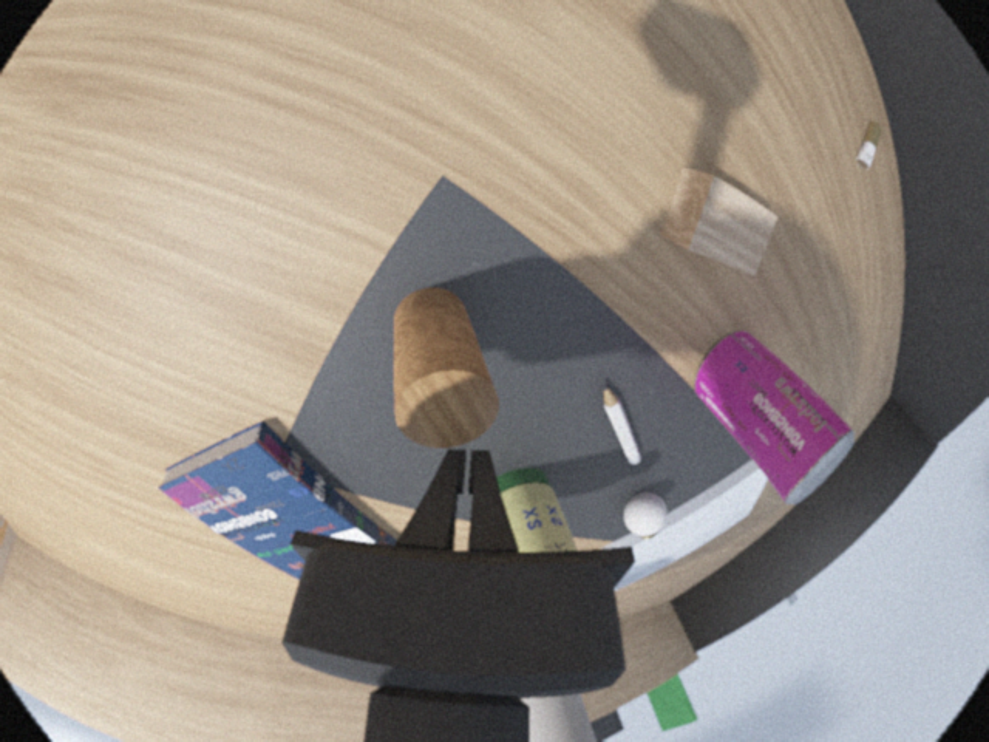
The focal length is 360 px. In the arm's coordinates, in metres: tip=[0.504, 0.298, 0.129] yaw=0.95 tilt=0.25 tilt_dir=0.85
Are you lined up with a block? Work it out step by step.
Block: at (717, 221)
Spot straight below the gripper: (446, 356)
Offset right in the image: about 0.133 m
Offset up in the image: about 0.079 m
Image right, in the arm's axes = (cos(yaw), sin(yaw)) = (cos(0.95), sin(0.95)) = (0.582, 0.813)
Image up, in the arm's axes = (-sin(yaw), cos(yaw)) = (-0.813, 0.582)
Move = offset right * image right + offset up * image up = 0.133 * (0.582, 0.813) + 0.079 * (-0.813, 0.582) = (0.013, 0.154) m
Target = tip + move = (0.504, 0.298) + (0.013, 0.154) = (0.517, 0.452) m
Distance to move = sqrt(0.013^2 + 0.154^2) = 0.155 m
Lined up (within 0.02 m)? 0.155 >= 0.02, so no
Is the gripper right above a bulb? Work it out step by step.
Bulb: at (645, 515)
Spot straight below the gripper: (446, 356)
Offset right in the image: about 0.170 m
Offset up in the image: about -0.191 m
Image right, in the arm's axes = (cos(yaw), sin(yaw)) = (cos(0.95), sin(0.95)) = (0.582, 0.813)
Image up, in the arm's axes = (-sin(yaw), cos(yaw)) = (-0.813, 0.582)
Move = offset right * image right + offset up * image up = 0.170 * (0.582, 0.813) + (-0.191) * (-0.813, 0.582) = (0.254, 0.027) m
Target = tip + move = (0.504, 0.298) + (0.254, 0.027) = (0.758, 0.325) m
Distance to move = sqrt(0.254^2 + 0.027^2) = 0.255 m
Lined up (within 0.02 m)? 0.255 >= 0.02, so no
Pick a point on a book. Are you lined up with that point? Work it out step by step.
Book: at (265, 496)
Spot straight below the gripper: (446, 356)
Offset right in the image: about -0.133 m
Offset up in the image: about -0.077 m
Image right, in the arm's axes = (cos(yaw), sin(yaw)) = (cos(0.95), sin(0.95)) = (0.582, 0.813)
Image up, in the arm's axes = (-sin(yaw), cos(yaw)) = (-0.813, 0.582)
Move = offset right * image right + offset up * image up = -0.133 * (0.582, 0.813) + (-0.077) * (-0.813, 0.582) = (-0.015, -0.153) m
Target = tip + move = (0.504, 0.298) + (-0.015, -0.153) = (0.489, 0.145) m
Distance to move = sqrt((-0.015)^2 + (-0.153)^2) = 0.154 m
Lined up (within 0.02 m)? 0.154 >= 0.02, so no
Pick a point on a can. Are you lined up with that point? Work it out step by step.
Can: at (773, 415)
Spot straight below the gripper: (446, 356)
Offset right in the image: about 0.185 m
Offset up in the image: about -0.019 m
Image right, in the arm's axes = (cos(yaw), sin(yaw)) = (cos(0.95), sin(0.95)) = (0.582, 0.813)
Image up, in the arm's axes = (-sin(yaw), cos(yaw)) = (-0.813, 0.582)
Move = offset right * image right + offset up * image up = 0.185 * (0.582, 0.813) + (-0.019) * (-0.813, 0.582) = (0.123, 0.139) m
Target = tip + move = (0.504, 0.298) + (0.123, 0.139) = (0.627, 0.437) m
Distance to move = sqrt(0.123^2 + 0.139^2) = 0.186 m
Lined up (within 0.02 m)? 0.186 >= 0.02, so no
